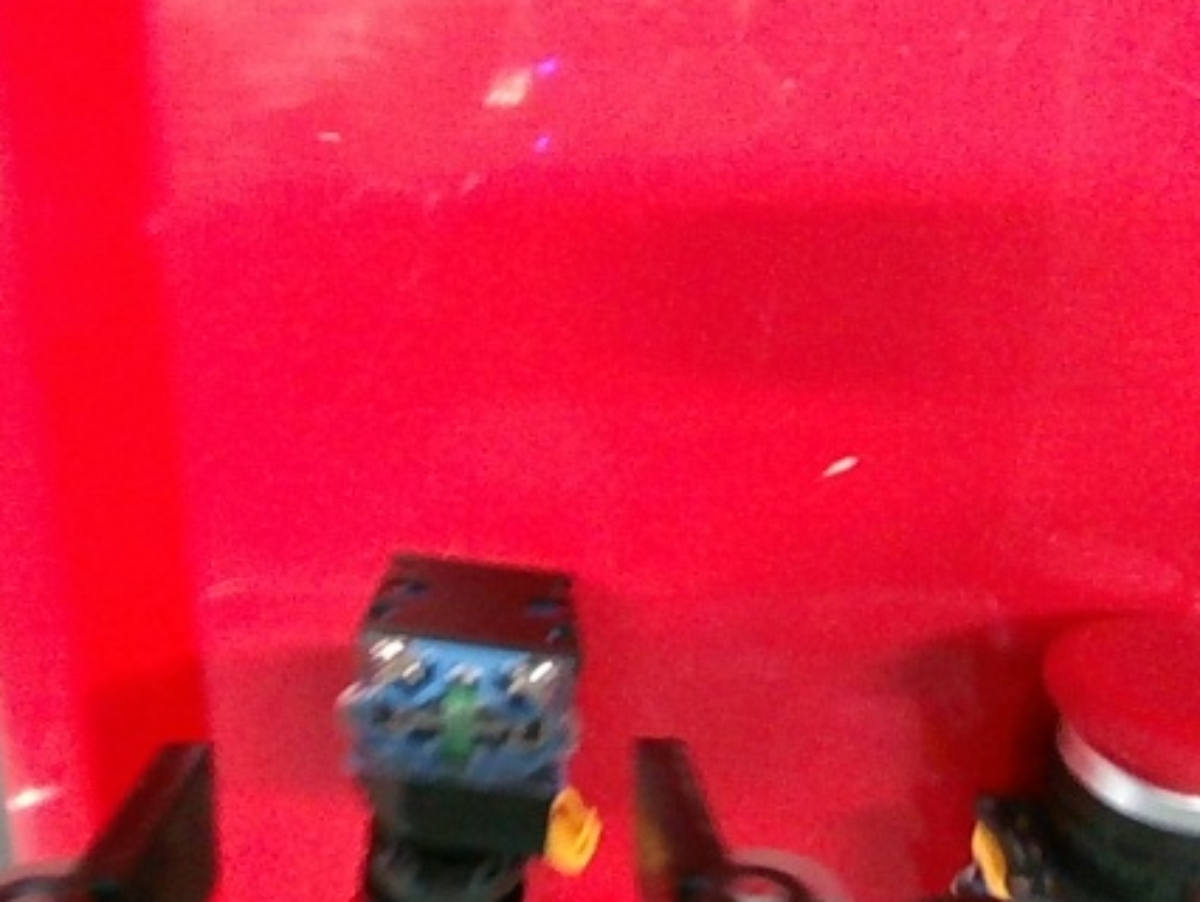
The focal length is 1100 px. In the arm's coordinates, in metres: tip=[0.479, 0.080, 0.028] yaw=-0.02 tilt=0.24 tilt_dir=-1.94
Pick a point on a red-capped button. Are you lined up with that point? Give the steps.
Red-capped button: pixel (460, 731)
Going straight down, the gripper lands at: (431, 806)
Error right in the image ≈ 0.005 m
Error up in the image ≈ 0.013 m
Image right, in the arm's axes = (cos(yaw), sin(yaw)) = (cos(-0.02), sin(-0.02)) = (1.000, -0.020)
Image up, in the arm's axes = (-sin(yaw), cos(yaw)) = (0.020, 1.000)
Move = error right × image right + error up × image up = 0.005 × (1.000, -0.020) + 0.013 × (0.020, 1.000) = (0.005, 0.013) m
Goal = tip + move = (0.479, 0.080) + (0.005, 0.013) = (0.484, 0.093) m
Distance to move = √(0.005² + 0.013²) = 0.014 m
Lined up (within 0.02 m)? 0.014 < 0.02, so yes
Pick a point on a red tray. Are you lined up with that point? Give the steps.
Red tray: pixel (711, 243)
Going straight down, the gripper lands at: (431, 806)
Error right in the image ≈ 0.043 m
Error up in the image ≈ 0.084 m
Image right, in the arm's axes = (cos(yaw), sin(yaw)) = (cos(-0.02), sin(-0.02)) = (1.000, -0.020)
Image up, in the arm's axes = (-sin(yaw), cos(yaw)) = (0.020, 1.000)
Move = error right × image right + error up × image up = 0.043 × (1.000, -0.020) + 0.084 × (0.020, 1.000) = (0.045, 0.083) m
Goal = tip + move = (0.479, 0.080) + (0.045, 0.083) = (0.524, 0.163) m
Distance to move = √(0.045² + 0.083²) = 0.094 m
Lined up (within 0.02 m)? 0.094 ≥ 0.02, so no
